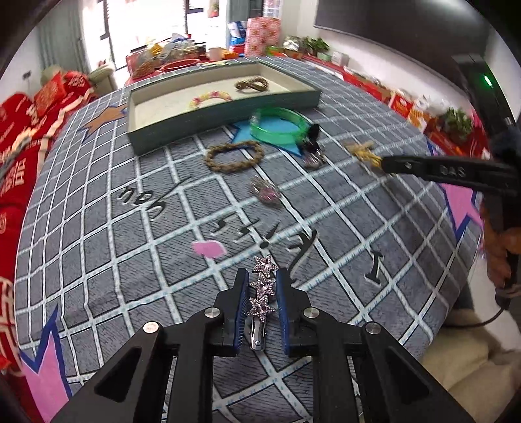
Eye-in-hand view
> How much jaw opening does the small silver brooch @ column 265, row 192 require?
0.7 inches
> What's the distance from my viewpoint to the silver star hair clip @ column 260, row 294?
4.7 inches
